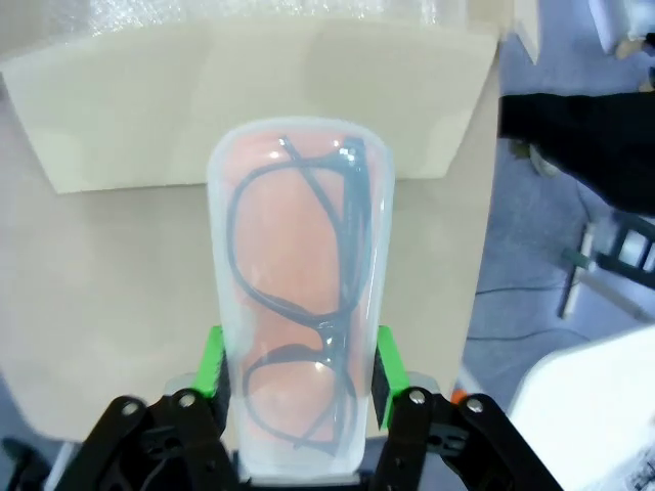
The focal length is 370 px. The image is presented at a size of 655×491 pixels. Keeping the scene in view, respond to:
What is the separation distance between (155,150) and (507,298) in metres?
1.649

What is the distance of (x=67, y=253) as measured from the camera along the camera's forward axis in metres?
0.303

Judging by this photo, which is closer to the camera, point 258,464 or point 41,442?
point 258,464

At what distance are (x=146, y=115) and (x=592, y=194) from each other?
1872 millimetres

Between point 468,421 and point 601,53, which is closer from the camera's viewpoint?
point 468,421

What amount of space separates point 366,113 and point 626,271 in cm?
184.9

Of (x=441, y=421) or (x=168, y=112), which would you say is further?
(x=168, y=112)

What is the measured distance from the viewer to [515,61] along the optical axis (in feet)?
3.854

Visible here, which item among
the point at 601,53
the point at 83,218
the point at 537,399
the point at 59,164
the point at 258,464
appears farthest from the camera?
the point at 601,53

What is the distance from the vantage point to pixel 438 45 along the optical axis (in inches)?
8.00

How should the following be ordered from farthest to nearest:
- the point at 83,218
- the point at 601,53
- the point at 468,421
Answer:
the point at 601,53, the point at 83,218, the point at 468,421

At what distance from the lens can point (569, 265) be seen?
1.574 meters

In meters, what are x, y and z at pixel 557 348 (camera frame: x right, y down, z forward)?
(1.293, 0.540, 1.771)

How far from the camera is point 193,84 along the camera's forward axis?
20.6 centimetres

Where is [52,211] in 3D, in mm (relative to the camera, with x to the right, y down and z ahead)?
(-266, -40, 286)

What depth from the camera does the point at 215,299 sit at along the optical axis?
34.7 cm

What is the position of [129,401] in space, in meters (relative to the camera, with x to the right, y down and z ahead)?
(-0.058, 0.043, 0.091)

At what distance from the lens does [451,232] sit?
0.362m

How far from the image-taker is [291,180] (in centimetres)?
11.7

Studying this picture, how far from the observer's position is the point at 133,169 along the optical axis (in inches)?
10.03

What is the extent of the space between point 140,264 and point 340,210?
0.272 metres

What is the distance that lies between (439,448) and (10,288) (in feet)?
1.445

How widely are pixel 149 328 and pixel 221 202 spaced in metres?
0.290
